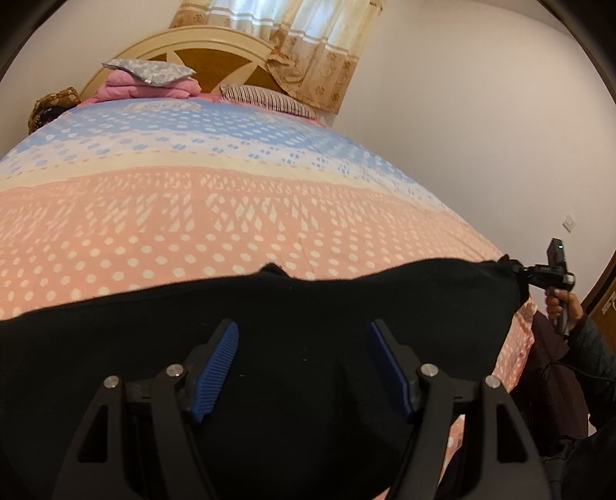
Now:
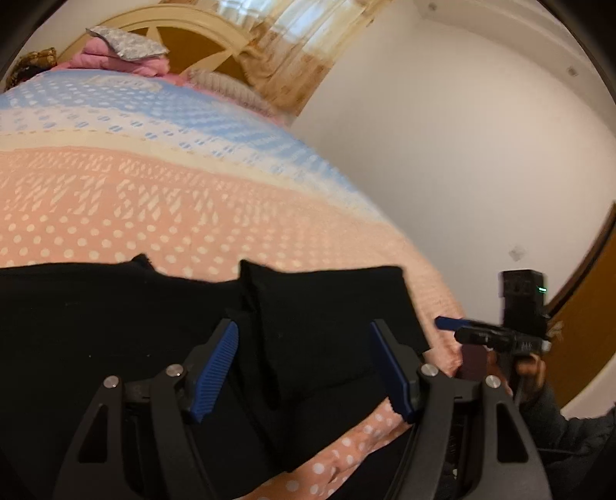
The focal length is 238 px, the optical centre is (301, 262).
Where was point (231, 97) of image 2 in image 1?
[269, 106]
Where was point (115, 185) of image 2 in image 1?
[203, 199]
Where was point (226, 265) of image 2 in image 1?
[343, 266]
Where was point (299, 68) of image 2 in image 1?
[327, 67]
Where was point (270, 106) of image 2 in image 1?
[309, 109]
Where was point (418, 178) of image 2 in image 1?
[467, 159]
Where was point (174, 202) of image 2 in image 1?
[271, 210]
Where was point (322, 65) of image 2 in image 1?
[348, 61]
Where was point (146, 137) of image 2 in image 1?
[214, 152]
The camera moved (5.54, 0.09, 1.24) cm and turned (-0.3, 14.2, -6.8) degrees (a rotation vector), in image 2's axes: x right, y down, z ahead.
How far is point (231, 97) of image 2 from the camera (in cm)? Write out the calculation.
In image 1: (269, 106)
Lens distortion: too large to triangulate
Depth ≈ 110.0 cm
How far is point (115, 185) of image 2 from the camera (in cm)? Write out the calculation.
In image 1: (203, 199)
Lens distortion: too large to triangulate
Depth ≈ 19.5 cm
